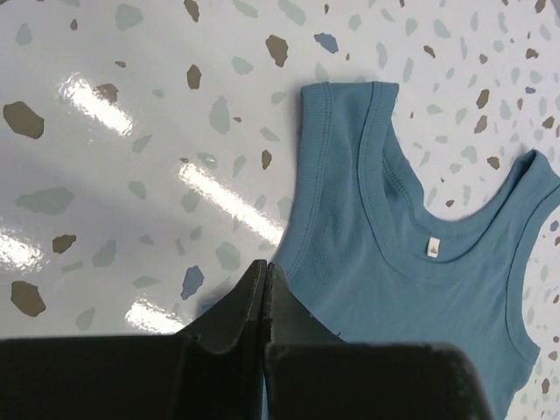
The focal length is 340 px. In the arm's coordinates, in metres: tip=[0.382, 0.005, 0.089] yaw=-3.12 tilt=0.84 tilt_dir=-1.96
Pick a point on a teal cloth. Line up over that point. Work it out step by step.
Teal cloth: at (356, 262)
Going straight down, the gripper lands at: (222, 240)
Gap right in the image ≈ 0.105 m
Gap up in the image ≈ -0.025 m
Image right, in the arm's axes = (cos(yaw), sin(yaw)) = (cos(-3.12), sin(-3.12)) = (-1.000, -0.022)
Image up, in the arm's axes = (-sin(yaw), cos(yaw)) = (0.022, -1.000)
Move = gap right × image right + gap up × image up = 0.105 × (-1.000, -0.022) + (-0.025) × (0.022, -1.000) = (-0.106, 0.023) m
Target = tip + move = (0.382, 0.005) + (-0.106, 0.023) = (0.276, 0.028) m
Distance to move = √((-0.106)² + 0.023²) = 0.108 m
Lined up before the move (within 0.02 m)? 0.108 ≥ 0.02, so no
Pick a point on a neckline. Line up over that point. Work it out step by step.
Neckline: at (381, 157)
Going straight down, the gripper lands at: (222, 240)
Gap right in the image ≈ 0.119 m
Gap up in the image ≈ 0.056 m
Image right, in the arm's axes = (cos(yaw), sin(yaw)) = (cos(-3.12), sin(-3.12)) = (-1.000, -0.022)
Image up, in the arm's axes = (-sin(yaw), cos(yaw)) = (0.022, -1.000)
Move = gap right × image right + gap up × image up = 0.119 × (-1.000, -0.022) + 0.056 × (0.022, -1.000) = (-0.118, -0.059) m
Target = tip + move = (0.382, 0.005) + (-0.118, -0.059) = (0.264, -0.054) m
Distance to move = √((-0.118)² + (-0.059)²) = 0.132 m
Lined up before the move (within 0.02 m)? 0.132 ≥ 0.02, so no
